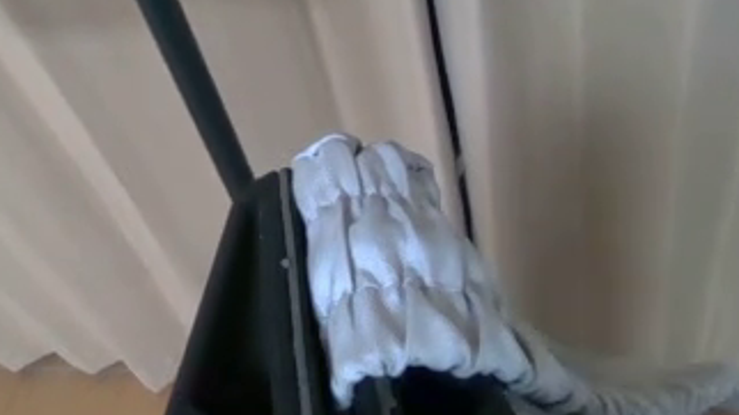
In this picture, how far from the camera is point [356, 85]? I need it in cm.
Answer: 80
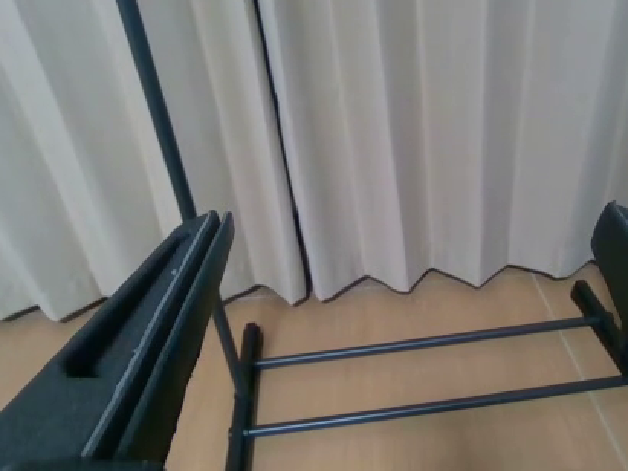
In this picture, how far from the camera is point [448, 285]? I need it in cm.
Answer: 117
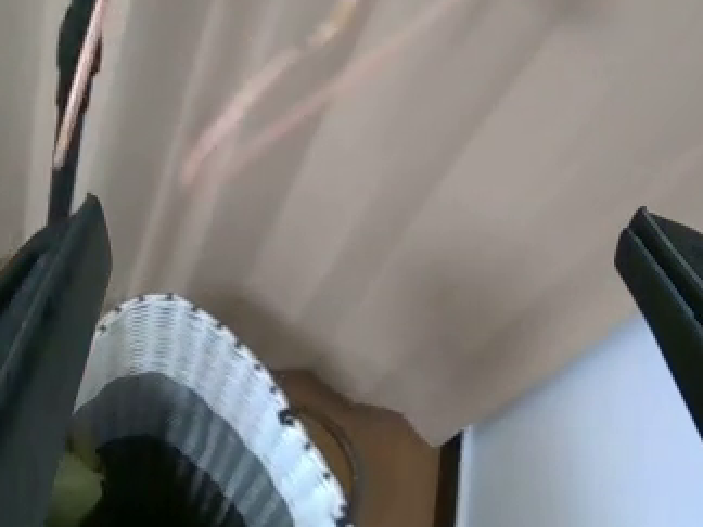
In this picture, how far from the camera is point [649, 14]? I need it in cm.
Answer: 72
